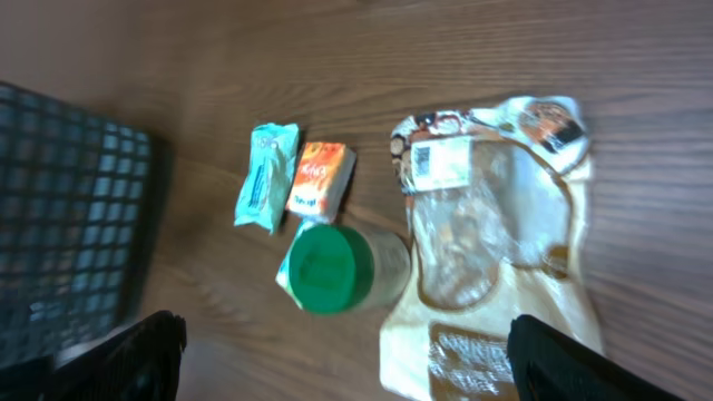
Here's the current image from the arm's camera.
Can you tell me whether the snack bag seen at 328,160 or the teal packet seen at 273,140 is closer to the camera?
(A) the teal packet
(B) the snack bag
B
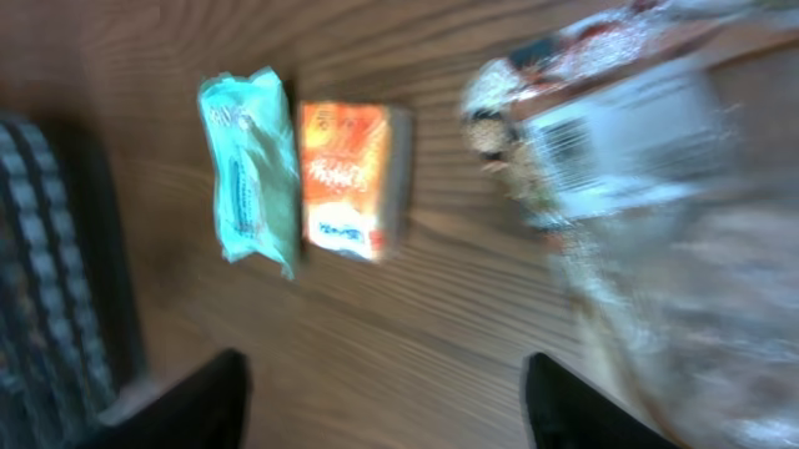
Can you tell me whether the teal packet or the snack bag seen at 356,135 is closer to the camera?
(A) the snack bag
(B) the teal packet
A
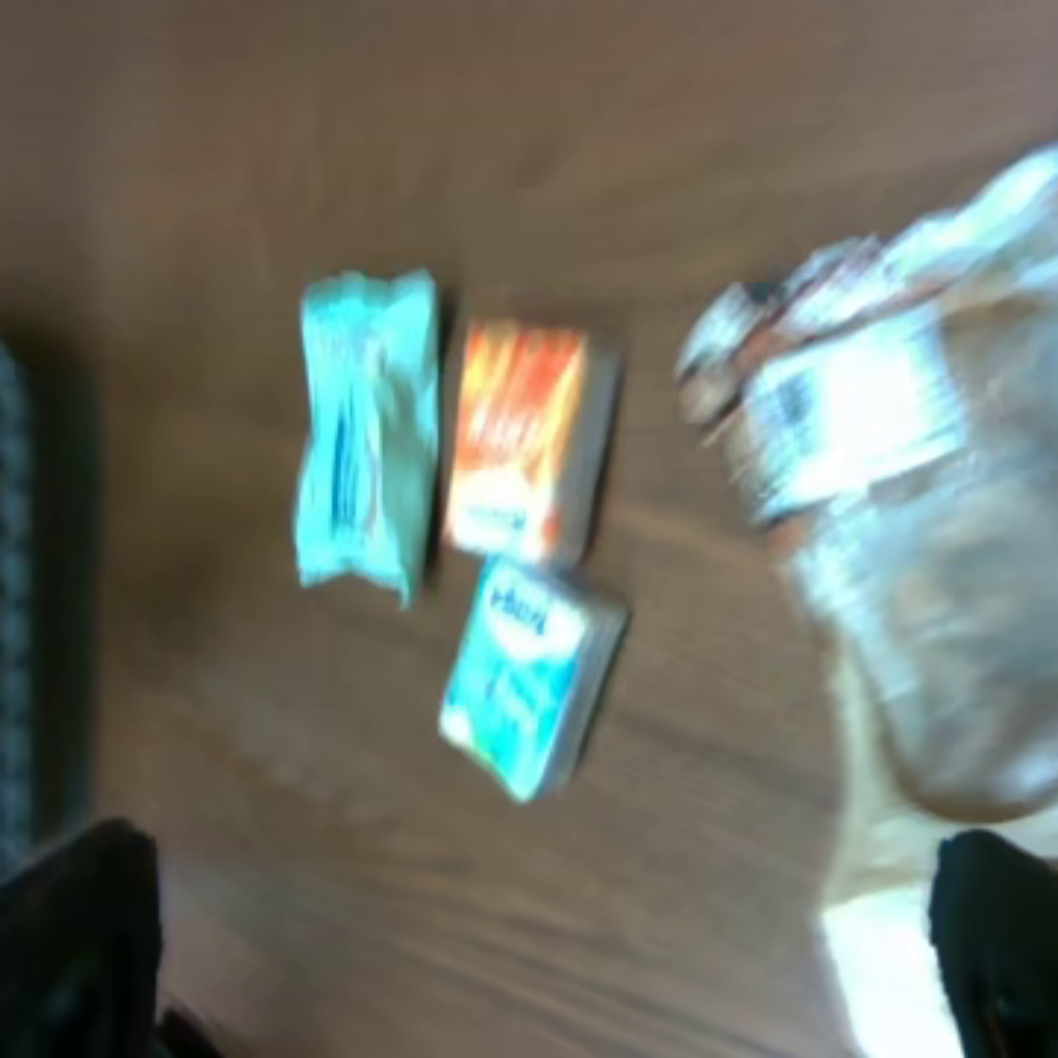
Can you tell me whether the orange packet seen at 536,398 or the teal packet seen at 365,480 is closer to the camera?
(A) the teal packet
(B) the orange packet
B
